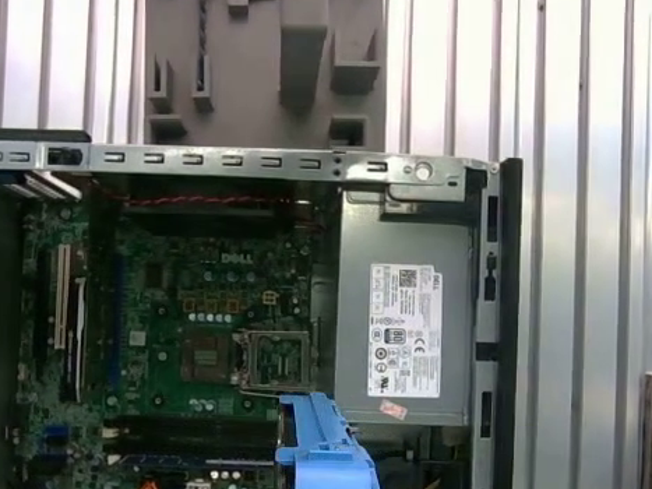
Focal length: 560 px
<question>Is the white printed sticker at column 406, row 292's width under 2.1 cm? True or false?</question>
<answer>false</answer>
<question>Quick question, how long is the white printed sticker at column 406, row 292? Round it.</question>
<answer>about 8 cm</answer>
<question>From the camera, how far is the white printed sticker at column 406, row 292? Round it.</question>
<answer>about 33 cm</answer>
